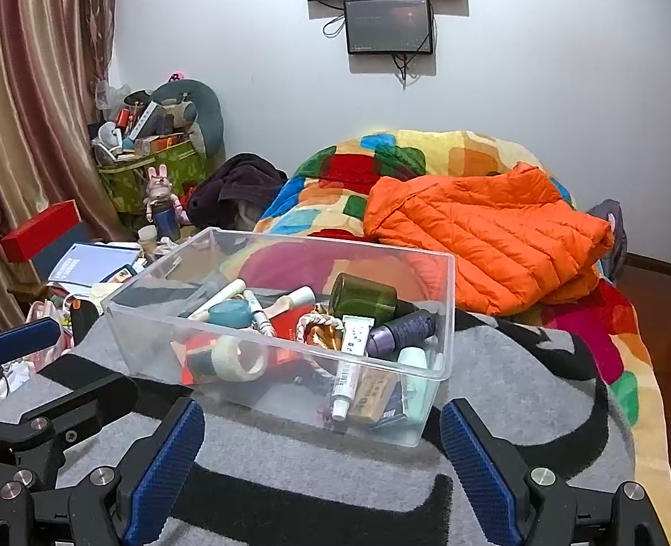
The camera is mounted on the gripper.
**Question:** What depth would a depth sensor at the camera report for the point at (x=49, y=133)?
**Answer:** 49.1in

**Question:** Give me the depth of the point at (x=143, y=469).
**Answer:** 2.6in

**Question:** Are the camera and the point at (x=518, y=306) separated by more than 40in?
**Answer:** nope

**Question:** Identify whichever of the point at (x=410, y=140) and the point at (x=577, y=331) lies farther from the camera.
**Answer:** the point at (x=410, y=140)

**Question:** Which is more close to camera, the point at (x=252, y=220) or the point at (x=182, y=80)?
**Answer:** the point at (x=252, y=220)

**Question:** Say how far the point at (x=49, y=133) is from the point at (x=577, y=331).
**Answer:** 84.6in

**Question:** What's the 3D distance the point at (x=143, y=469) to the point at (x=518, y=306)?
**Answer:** 19.9in

